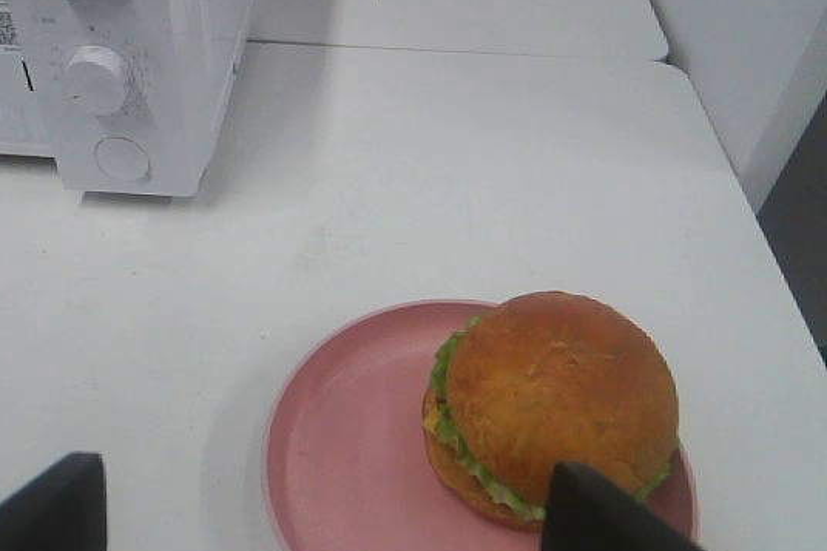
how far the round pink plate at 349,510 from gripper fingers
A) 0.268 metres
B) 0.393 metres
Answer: A)
